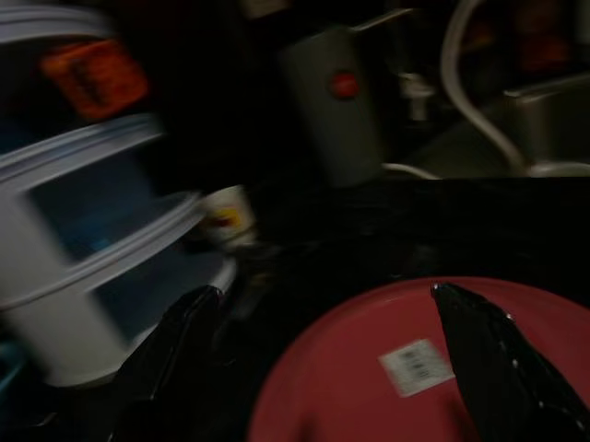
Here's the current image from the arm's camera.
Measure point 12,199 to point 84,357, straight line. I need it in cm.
16.6 cm

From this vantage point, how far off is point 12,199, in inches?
12.4 in

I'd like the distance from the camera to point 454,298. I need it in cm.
9.7 cm

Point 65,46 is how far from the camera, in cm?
32.7 cm

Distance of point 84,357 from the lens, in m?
0.367 m

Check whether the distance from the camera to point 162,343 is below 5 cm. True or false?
False

